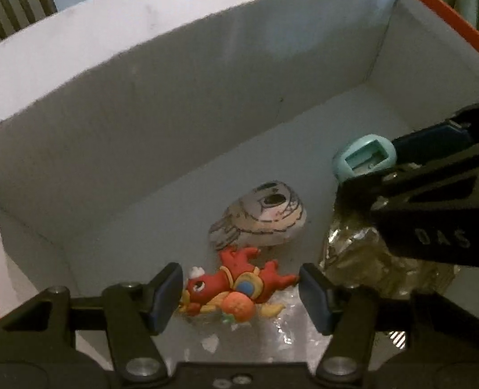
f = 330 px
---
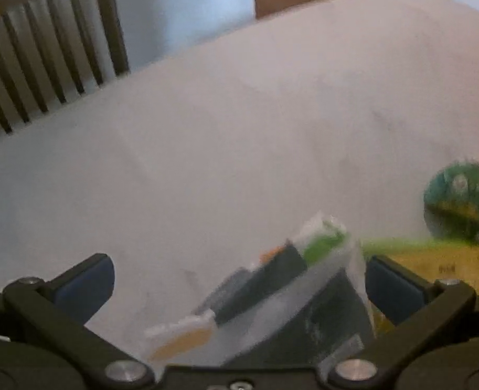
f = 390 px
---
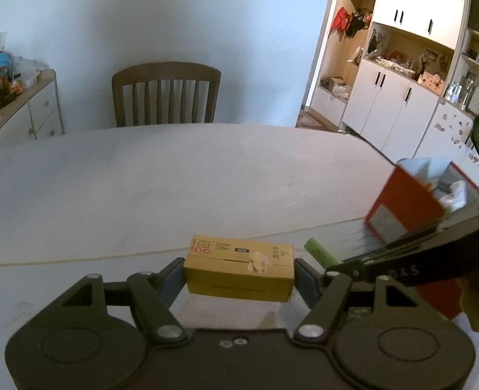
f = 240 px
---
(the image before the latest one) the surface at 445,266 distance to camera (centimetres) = 16.9
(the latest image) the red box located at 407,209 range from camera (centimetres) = 24.5
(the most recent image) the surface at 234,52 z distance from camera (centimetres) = 95.0
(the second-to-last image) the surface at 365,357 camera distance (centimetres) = 6.5
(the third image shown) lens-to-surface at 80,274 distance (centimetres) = 21.1
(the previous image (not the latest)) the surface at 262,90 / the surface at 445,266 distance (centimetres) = 24.2
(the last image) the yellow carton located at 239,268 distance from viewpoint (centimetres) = 11.9
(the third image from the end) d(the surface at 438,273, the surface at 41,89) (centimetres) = 35.0
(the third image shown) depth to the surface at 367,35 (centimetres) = 207.4
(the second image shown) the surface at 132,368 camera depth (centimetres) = 6.3
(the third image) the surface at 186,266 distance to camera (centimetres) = 11.8
